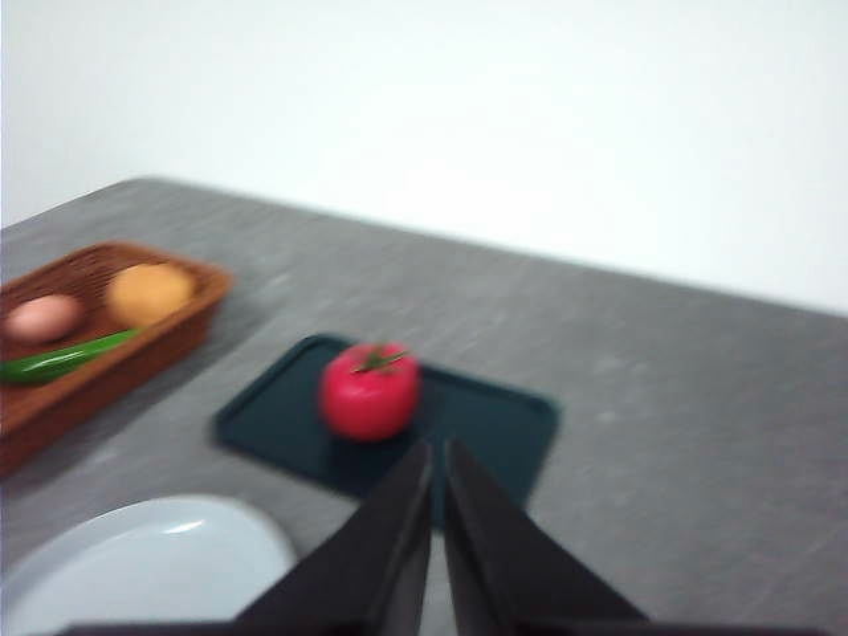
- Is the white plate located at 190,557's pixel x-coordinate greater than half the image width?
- no
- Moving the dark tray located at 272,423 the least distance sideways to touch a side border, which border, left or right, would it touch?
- left
